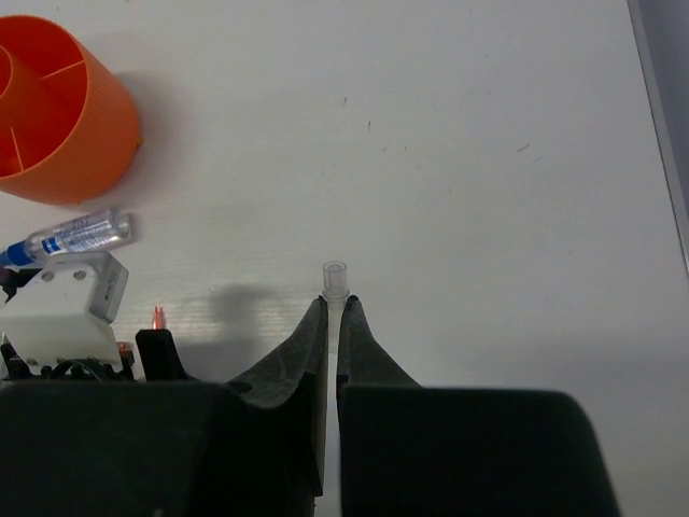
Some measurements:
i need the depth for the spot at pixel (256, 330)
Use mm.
About 386 mm
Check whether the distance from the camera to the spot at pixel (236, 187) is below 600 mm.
Yes
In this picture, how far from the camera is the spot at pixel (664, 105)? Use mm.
About 406 mm
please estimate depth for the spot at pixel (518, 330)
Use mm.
About 369 mm
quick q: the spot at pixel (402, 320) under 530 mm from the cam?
Yes
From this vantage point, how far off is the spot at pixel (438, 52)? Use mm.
About 424 mm
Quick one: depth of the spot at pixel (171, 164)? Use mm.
About 423 mm
